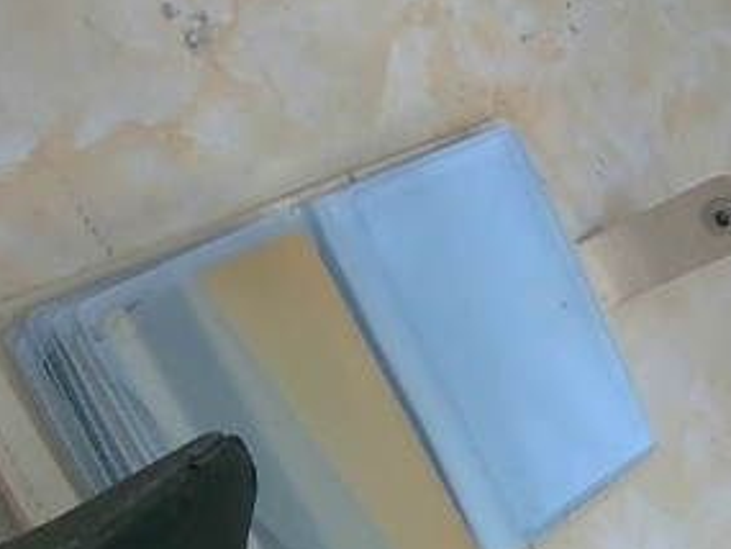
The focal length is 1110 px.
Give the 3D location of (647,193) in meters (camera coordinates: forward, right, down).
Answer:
(0.330, 0.086, -0.025)

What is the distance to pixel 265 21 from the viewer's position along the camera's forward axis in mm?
273

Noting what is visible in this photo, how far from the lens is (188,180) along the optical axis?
252mm

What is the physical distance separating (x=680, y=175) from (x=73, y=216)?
0.622ft

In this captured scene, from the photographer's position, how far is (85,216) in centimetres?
23.8

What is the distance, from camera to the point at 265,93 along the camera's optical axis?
0.268 m

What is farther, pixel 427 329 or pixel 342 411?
pixel 427 329

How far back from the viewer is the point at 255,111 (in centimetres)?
26.5

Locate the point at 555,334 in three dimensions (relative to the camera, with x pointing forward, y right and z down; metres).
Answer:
(0.279, 0.049, 0.015)

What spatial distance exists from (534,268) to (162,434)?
0.355 ft

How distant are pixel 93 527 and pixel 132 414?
0.103m

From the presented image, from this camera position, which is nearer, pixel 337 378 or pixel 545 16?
pixel 337 378

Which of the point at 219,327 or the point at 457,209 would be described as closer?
the point at 219,327

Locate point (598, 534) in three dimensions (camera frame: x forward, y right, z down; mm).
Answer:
(285, 62, 69)

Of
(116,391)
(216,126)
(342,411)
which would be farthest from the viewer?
(216,126)

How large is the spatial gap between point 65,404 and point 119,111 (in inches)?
2.62

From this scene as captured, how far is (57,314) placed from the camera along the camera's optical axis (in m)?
0.214

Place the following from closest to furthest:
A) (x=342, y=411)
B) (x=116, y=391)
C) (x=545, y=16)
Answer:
(x=116, y=391) < (x=342, y=411) < (x=545, y=16)

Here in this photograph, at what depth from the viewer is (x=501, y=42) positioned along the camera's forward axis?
1.030ft

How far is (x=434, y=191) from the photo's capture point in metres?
0.274

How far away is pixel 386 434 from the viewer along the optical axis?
0.244m

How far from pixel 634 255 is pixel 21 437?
16.8cm

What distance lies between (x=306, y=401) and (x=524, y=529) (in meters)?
0.068
